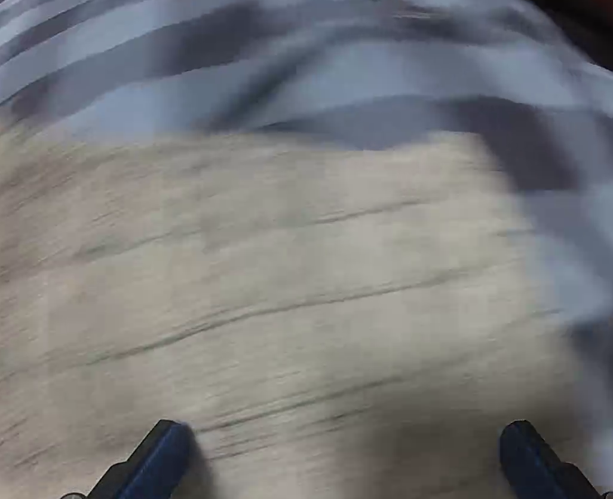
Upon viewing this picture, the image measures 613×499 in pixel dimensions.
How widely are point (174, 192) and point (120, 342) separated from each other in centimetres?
6.3

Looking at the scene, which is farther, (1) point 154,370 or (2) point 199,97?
(2) point 199,97

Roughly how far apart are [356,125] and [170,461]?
0.507 feet

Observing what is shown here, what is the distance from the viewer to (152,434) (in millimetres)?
95

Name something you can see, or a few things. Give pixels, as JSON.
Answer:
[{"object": "dark garment", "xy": [583, 1]}]

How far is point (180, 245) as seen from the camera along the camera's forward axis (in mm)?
137

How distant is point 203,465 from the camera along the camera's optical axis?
4.08 inches

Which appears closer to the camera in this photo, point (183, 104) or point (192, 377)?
point (192, 377)

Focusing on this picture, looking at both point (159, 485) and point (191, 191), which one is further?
point (191, 191)

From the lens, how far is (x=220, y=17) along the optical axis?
203mm

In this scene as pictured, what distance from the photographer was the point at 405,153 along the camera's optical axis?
0.160m

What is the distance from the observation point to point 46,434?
10.3cm

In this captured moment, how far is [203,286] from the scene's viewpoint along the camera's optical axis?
0.130 meters

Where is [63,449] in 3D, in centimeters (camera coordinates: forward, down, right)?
(10.2, 6.8, -9.5)

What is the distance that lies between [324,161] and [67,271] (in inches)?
4.63

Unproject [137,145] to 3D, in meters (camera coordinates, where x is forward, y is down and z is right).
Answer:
(0.156, -0.051, -0.079)

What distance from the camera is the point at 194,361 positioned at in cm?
11.9
